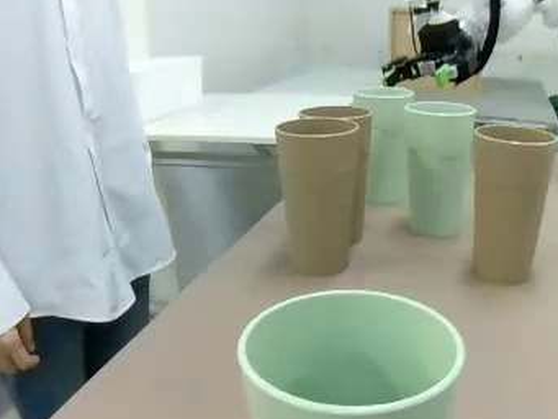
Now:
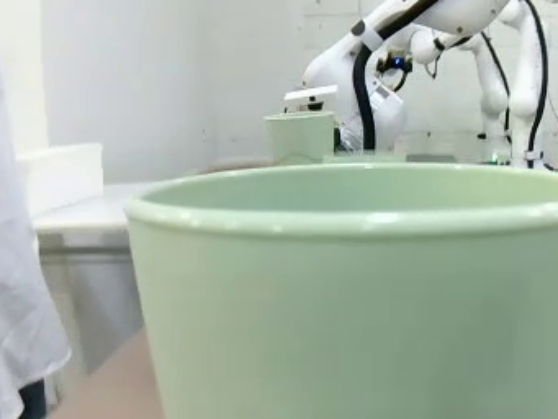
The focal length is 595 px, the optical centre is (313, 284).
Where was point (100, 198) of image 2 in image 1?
[199, 109]
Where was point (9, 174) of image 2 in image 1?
[126, 101]
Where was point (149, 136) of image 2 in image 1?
[244, 45]
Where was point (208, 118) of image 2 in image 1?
[302, 27]
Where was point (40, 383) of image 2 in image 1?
[146, 278]
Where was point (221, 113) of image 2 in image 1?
[315, 23]
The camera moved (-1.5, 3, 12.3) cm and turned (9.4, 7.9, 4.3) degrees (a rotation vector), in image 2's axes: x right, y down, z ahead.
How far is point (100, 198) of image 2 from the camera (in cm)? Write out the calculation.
Match in image 1: (199, 109)
Lens distortion: too large to triangulate
Depth ≈ 151.7 cm
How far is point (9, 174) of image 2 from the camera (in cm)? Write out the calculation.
Match in image 1: (126, 101)
Lens distortion: too large to triangulate
Depth ≈ 69.0 cm
